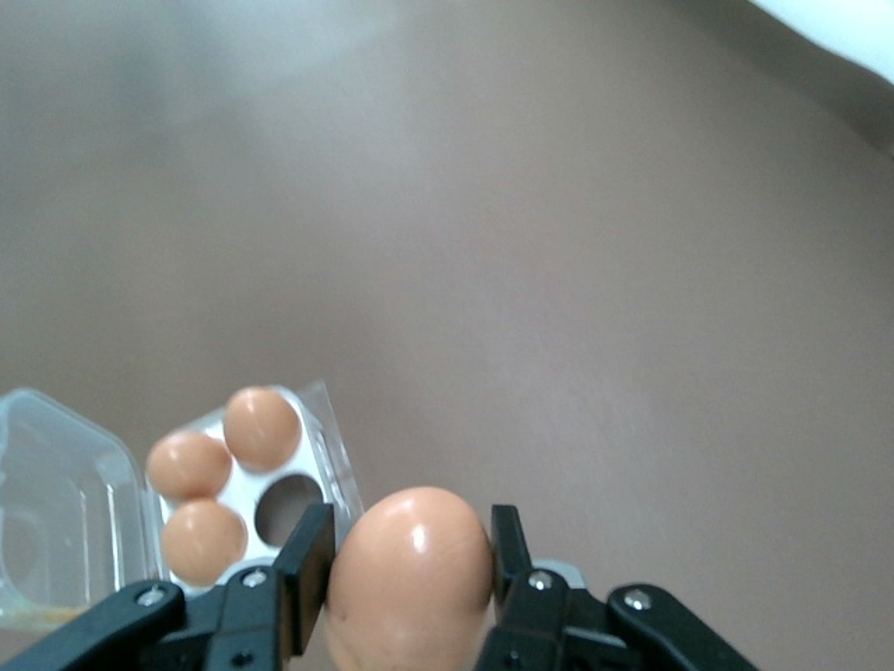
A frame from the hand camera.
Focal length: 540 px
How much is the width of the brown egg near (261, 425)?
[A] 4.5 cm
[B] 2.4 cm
A
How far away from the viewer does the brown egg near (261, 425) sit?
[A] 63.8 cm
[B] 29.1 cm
B
